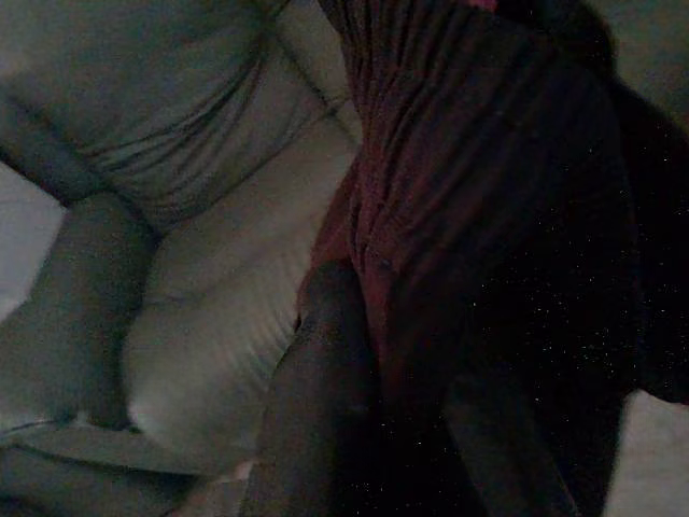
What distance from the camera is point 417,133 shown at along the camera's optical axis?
0.062 m

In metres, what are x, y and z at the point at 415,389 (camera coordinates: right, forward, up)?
(0.009, 0.060, -0.018)

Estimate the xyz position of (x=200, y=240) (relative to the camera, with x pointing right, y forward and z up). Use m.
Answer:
(-0.301, 0.877, 0.040)

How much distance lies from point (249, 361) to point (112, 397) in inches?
9.49

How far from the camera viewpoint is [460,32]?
0.061 metres

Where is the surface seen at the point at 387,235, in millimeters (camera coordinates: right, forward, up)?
(5, 63, 4)

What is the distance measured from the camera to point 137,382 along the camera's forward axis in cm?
69.1

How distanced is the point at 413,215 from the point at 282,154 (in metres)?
0.900

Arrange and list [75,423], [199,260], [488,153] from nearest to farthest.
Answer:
[488,153], [75,423], [199,260]

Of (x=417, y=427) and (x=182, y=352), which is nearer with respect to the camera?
(x=417, y=427)

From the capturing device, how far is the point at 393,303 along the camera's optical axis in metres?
0.061

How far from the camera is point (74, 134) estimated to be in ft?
2.965

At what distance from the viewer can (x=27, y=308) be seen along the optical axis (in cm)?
76.6

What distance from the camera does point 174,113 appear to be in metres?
0.881

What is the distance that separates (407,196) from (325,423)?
32 mm

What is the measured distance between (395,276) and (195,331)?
26.91 inches

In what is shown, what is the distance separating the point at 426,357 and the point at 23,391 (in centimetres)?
79.6

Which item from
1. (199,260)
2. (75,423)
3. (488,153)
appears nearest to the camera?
(488,153)

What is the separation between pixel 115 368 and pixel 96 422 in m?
0.087

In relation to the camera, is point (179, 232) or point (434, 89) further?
point (179, 232)

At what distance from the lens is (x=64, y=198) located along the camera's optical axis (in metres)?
0.984

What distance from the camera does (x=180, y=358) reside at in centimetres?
67.4

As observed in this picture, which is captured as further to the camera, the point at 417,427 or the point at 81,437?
the point at 81,437
